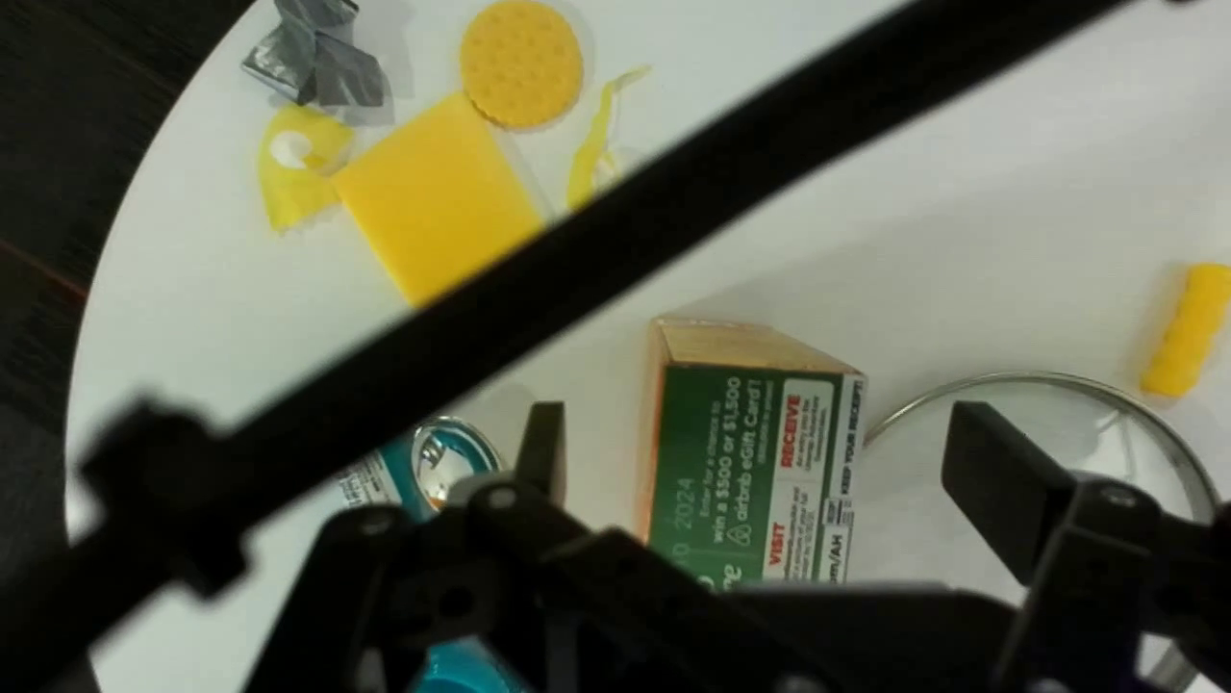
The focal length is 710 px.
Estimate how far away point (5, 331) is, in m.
1.049
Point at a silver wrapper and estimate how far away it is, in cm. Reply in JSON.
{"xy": [321, 63], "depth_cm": 26.6}
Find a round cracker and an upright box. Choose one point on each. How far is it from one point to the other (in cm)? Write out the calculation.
Round cracker: pixel (521, 63), depth ≈ 27.4 cm
Upright box: pixel (735, 463), depth ≈ 17.2 cm
Offset in the image plane ≈ 15.4 cm
Depth offset = 27.4 − 17.2 = 10.2 cm
Total distance = √(offset in the image plane² + depth offset²) = √(15.4² + 10.2²) = 18.5 cm
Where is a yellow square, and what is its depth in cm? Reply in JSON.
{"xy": [438, 203], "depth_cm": 28.2}
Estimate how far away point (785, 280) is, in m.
0.285
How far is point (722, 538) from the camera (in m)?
0.174
